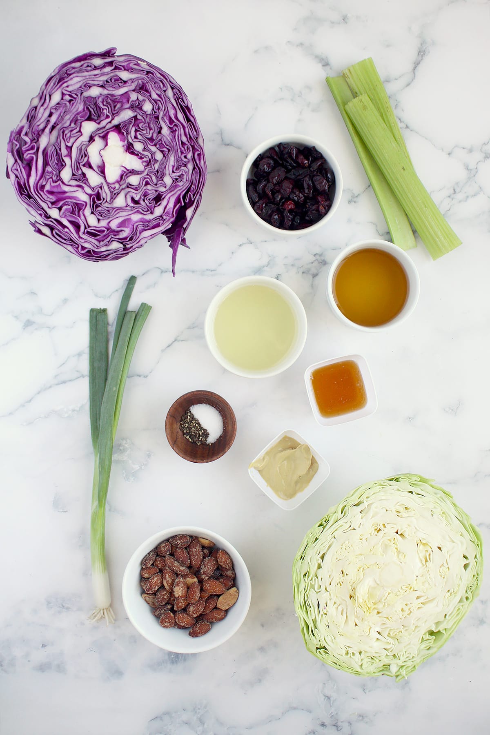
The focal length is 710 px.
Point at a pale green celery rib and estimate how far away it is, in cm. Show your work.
Pixel: (374, 172)
Edges: (331, 76), (409, 248)
Span in the image = √((409 - 331)² + (248 - 76)²) = 189 px
True span ≈ 17.1 cm
Distance from the camera = focal length · true span / span in the image = 710 · 17.1 / 189 = 64.2 cm
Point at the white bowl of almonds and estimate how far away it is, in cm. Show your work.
Pixel: (186, 589)
Edges: (125, 569), (248, 610)
Span in the image = √((248 - 125)² + (610 - 569)²) = 130 px
True span ≈ 11.0 cm
Distance from the camera = focal length · true span / span in the image = 710 · 11.0 / 130 = 60.1 cm
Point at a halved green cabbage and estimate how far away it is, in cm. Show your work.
Pixel: (386, 576)
Edges: (326, 663), (445, 491)
Span in the image = √((445 - 326)² + (663 - 491)²) = 209 px
True span ≈ 16.3 cm
Distance from the camera = focal length · true span / span in the image = 710 · 16.3 / 209 = 55.4 cm
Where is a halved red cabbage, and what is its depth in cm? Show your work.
Pixel: (108, 157)
Edges: (90, 53), (123, 256)
Span in the image = √((123 - 90)² + (256 - 53)²) = 206 px
True span ≈ 16.0 cm
Distance from the camera = focal length · true span / span in the image = 710 · 16.0 / 206 = 55.1 cm
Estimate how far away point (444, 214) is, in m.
0.66
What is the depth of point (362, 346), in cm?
65.4
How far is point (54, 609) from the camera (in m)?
0.65
